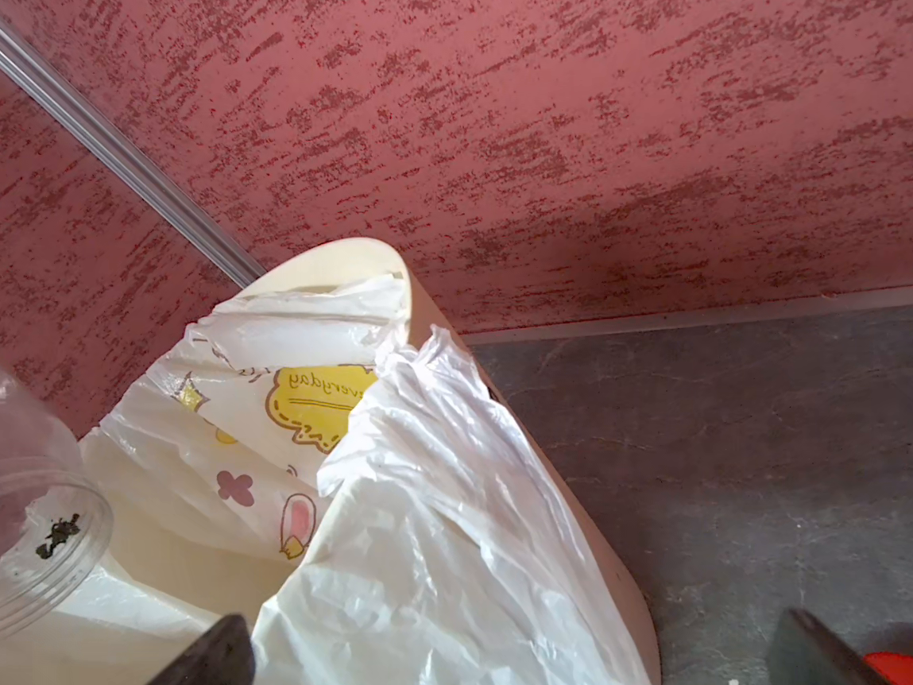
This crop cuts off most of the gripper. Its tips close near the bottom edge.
### how much distance between gripper fingers and the bag at (x=436, y=581)
Reply in plain English.
0.060 m in a straight line.

